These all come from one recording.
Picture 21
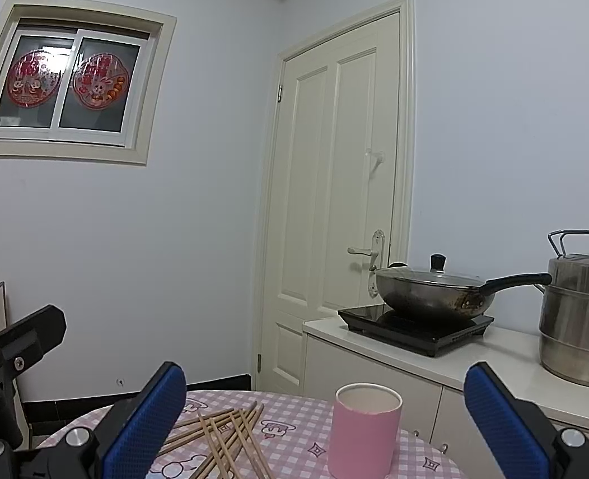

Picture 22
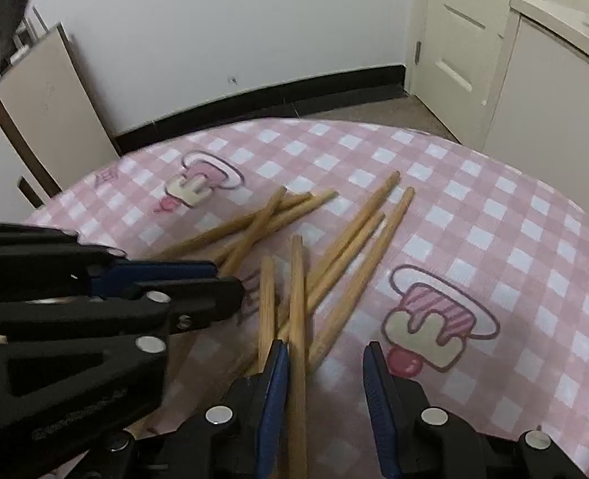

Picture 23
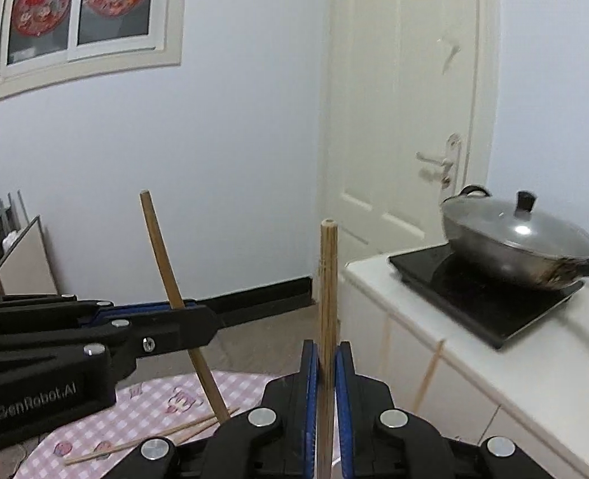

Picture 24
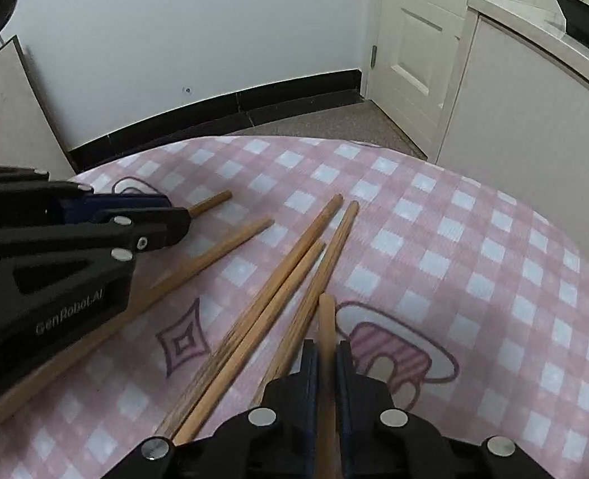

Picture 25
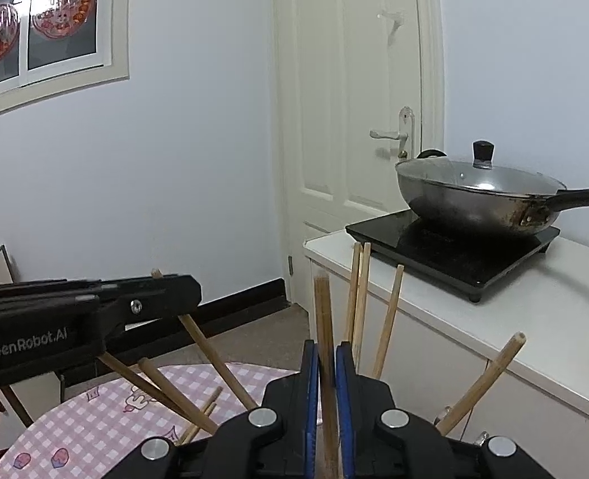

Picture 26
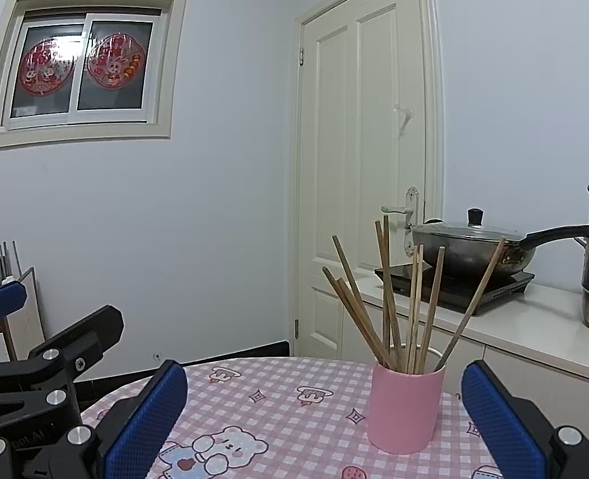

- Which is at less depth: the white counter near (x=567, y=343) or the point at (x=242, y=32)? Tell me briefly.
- The white counter near (x=567, y=343), it seems.
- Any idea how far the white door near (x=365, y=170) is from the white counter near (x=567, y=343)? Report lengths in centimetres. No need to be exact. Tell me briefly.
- approx 110 cm
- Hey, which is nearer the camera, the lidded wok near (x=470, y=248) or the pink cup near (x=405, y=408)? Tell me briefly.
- The pink cup, I think.
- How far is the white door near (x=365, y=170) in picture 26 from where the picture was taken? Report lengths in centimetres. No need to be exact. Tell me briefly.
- 140 cm from the camera.
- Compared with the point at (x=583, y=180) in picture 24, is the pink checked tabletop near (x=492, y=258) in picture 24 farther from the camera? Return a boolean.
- false
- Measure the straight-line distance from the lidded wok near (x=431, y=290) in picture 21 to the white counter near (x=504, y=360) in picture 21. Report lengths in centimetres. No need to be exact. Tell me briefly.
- Estimated: 22 cm.
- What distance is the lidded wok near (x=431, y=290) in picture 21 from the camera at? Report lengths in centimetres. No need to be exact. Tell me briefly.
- 69 cm.
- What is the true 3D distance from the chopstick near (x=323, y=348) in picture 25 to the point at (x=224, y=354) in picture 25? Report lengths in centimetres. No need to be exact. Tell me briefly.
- 152 cm
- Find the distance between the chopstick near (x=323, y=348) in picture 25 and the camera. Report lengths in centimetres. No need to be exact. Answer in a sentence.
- I'd say 11 cm.
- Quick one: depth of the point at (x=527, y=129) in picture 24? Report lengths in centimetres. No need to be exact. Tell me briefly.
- 28 cm, roughly.
